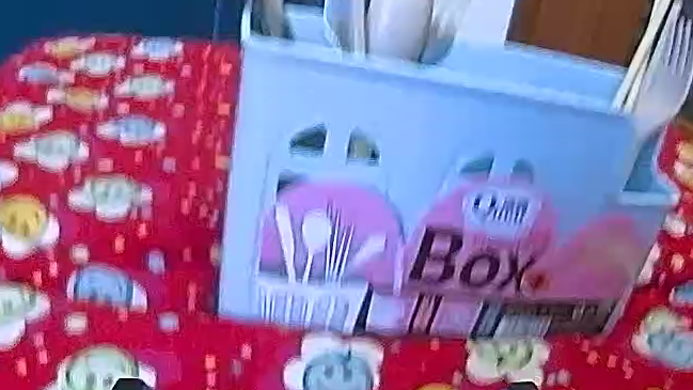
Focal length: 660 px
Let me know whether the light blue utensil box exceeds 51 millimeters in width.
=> Yes.
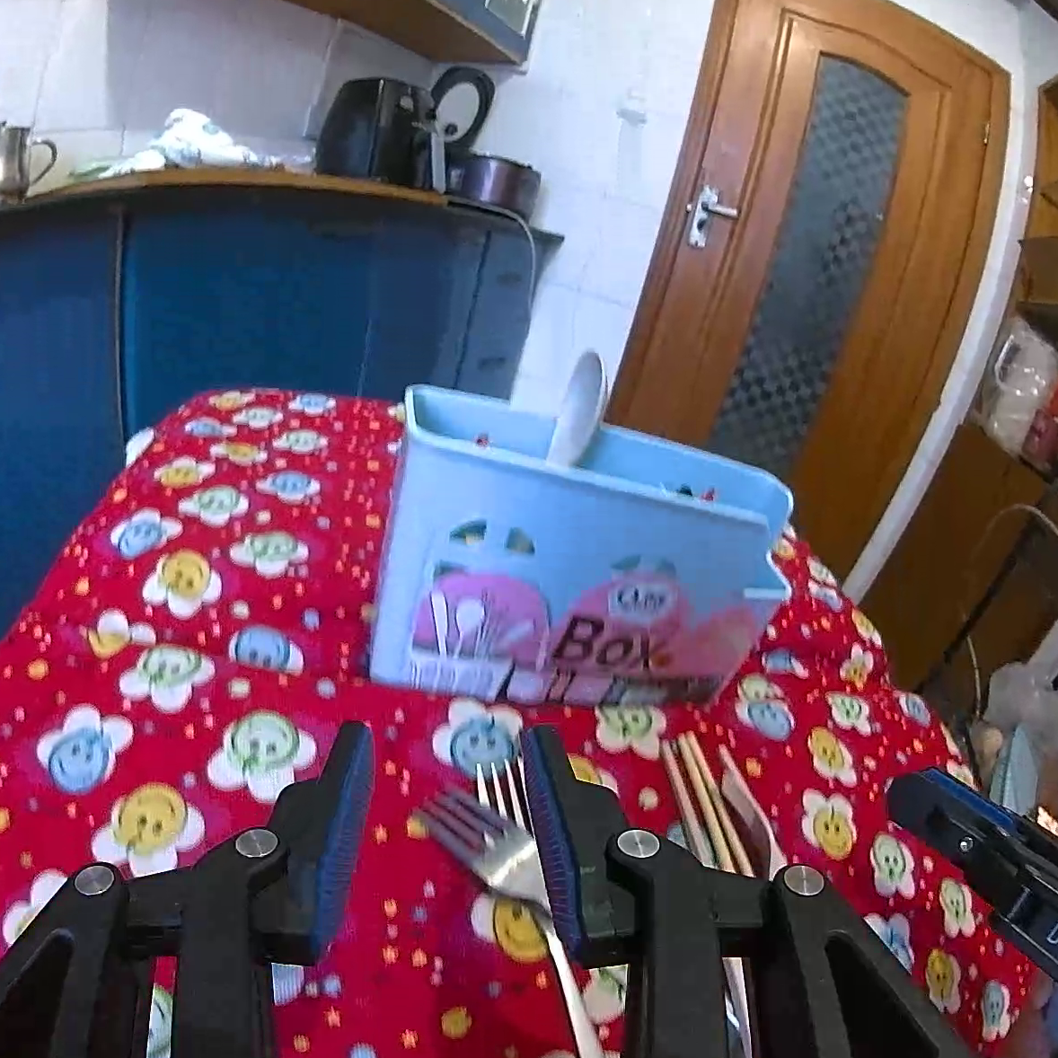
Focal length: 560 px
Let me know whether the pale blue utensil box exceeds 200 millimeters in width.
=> No.
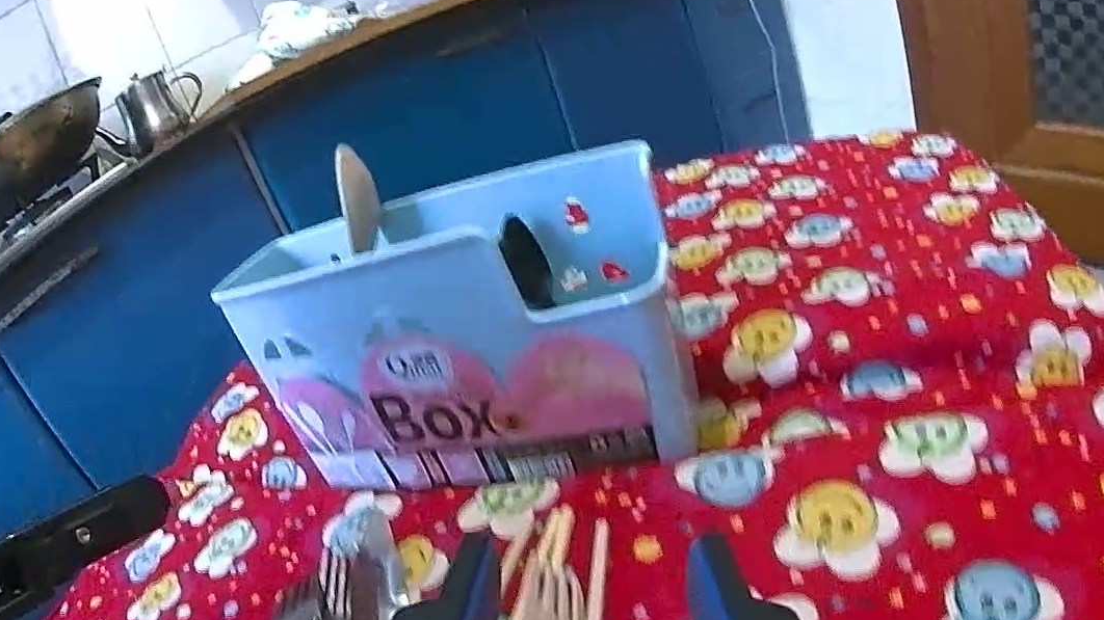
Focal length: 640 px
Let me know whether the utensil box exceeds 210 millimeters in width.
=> No.
